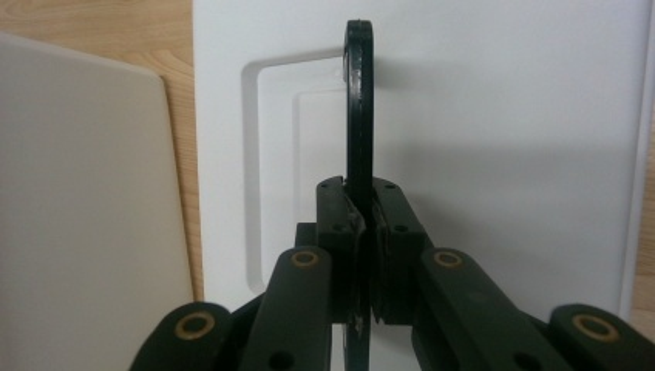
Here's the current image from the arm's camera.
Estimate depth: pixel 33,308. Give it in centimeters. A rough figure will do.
It's roughly 16 cm from the lens.
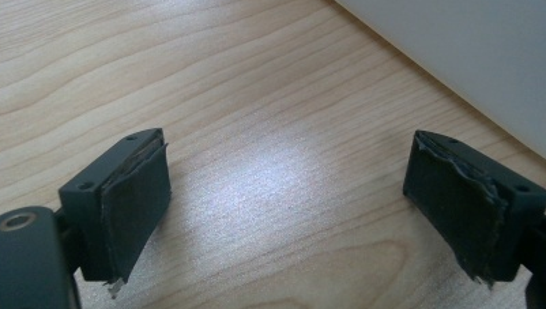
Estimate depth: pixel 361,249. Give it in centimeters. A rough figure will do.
It's roughly 11 cm from the lens.
